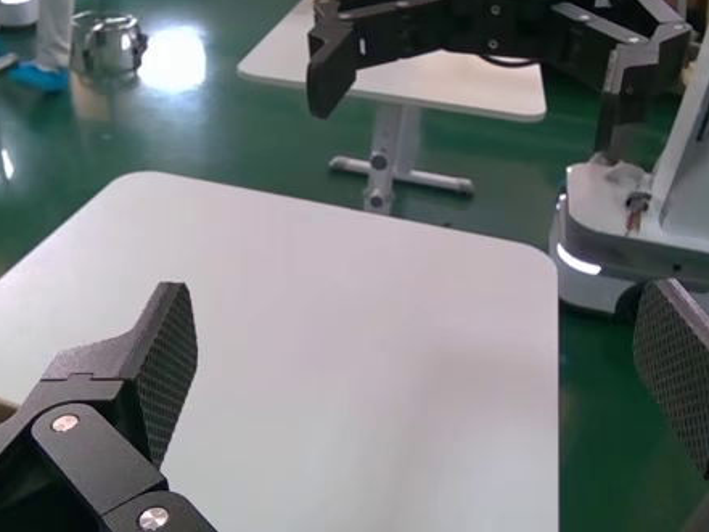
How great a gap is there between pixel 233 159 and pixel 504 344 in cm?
196.0

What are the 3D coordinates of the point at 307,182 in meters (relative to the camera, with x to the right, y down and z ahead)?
(-0.161, -0.291, 2.436)

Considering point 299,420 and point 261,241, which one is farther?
point 261,241

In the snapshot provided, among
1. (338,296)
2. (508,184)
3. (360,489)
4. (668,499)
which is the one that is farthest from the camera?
(508,184)

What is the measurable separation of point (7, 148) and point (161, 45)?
4.027ft

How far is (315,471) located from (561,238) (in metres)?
1.555

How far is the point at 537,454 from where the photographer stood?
0.599 metres

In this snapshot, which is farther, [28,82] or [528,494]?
[28,82]

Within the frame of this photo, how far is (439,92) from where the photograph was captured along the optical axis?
1.308m

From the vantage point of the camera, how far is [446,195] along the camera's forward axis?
254.2 cm

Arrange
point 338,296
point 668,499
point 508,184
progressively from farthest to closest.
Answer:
point 508,184, point 668,499, point 338,296

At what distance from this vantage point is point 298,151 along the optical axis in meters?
2.627

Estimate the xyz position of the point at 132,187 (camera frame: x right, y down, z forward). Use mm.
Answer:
(-292, -104, 926)

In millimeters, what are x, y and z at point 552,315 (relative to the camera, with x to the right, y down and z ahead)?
(216, 54, 761)

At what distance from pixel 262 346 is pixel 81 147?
2.112 metres

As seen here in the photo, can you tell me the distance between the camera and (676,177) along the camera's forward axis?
5.717 ft

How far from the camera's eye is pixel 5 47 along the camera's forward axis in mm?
3173

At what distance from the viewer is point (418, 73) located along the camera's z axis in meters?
1.394

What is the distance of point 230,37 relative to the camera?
3625 millimetres

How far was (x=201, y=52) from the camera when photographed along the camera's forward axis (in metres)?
3.415

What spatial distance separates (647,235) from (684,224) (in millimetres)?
100

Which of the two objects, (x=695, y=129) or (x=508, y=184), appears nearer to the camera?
(x=695, y=129)

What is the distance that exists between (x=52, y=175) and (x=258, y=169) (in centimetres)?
68.4
